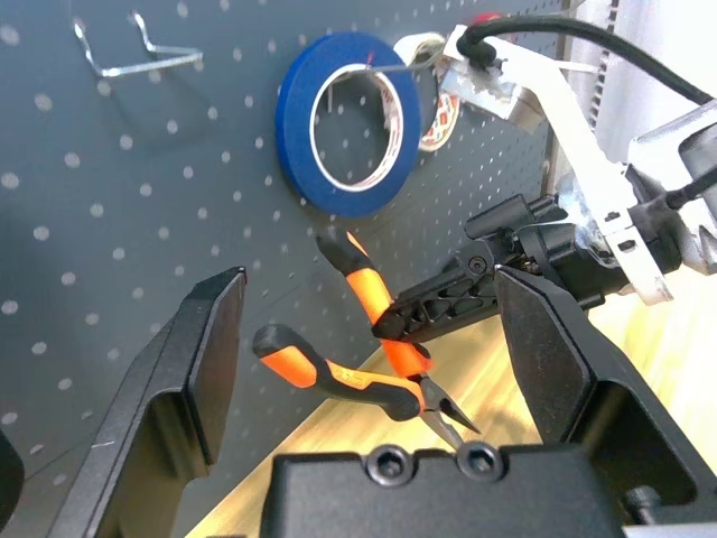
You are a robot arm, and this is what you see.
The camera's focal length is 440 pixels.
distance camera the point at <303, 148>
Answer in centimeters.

approx. 26.3cm

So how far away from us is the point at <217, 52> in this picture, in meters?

approx. 0.227m

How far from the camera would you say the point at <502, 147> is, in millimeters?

approx. 525mm

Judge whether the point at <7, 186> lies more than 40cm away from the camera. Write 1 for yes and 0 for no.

0

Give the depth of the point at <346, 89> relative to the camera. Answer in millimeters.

approx. 301mm

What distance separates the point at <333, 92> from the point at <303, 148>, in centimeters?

approx. 5.8cm

